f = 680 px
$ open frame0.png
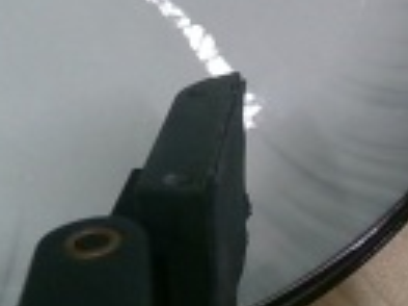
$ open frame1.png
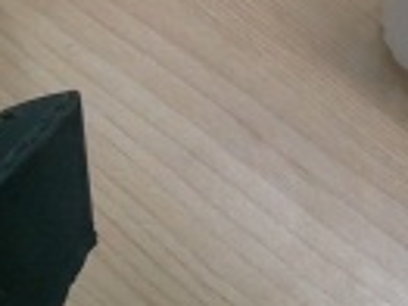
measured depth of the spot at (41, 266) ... 3.4 inches.
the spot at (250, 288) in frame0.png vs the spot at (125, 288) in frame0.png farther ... The spot at (250, 288) in frame0.png.
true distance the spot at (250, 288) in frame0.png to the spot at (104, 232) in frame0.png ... 1.2 inches.
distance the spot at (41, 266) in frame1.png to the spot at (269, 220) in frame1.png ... 5.8 inches.
